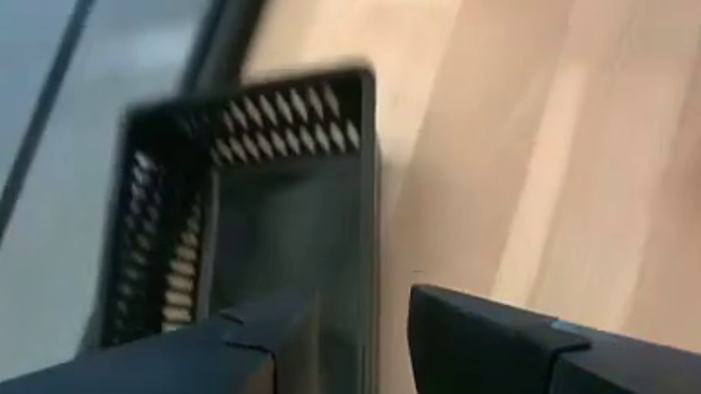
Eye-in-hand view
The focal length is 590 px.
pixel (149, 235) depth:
0.258 m
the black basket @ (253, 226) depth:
0.273 m
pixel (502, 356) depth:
0.070 m
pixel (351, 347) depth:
0.241 m
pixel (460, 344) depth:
0.082 m
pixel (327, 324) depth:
0.248 m
